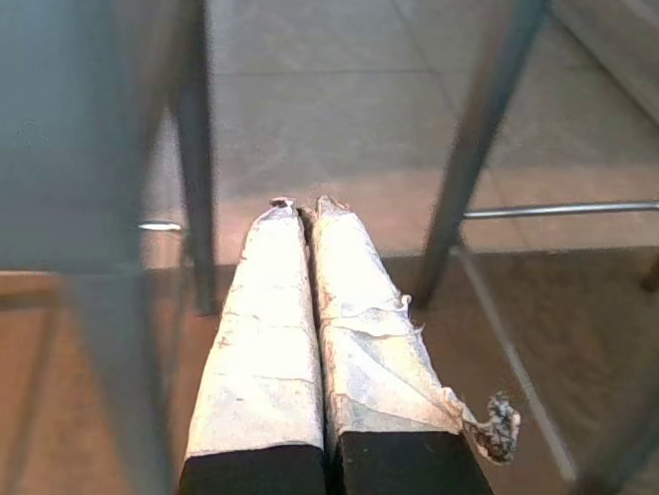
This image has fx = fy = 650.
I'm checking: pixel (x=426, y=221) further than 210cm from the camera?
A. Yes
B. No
B.
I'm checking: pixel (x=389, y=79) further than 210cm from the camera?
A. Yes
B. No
B.
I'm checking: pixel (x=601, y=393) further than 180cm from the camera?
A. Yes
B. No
B.
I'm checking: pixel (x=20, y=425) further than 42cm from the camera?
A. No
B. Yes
B.
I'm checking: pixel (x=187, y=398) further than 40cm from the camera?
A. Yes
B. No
A.
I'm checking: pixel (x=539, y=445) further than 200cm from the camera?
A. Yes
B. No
B.
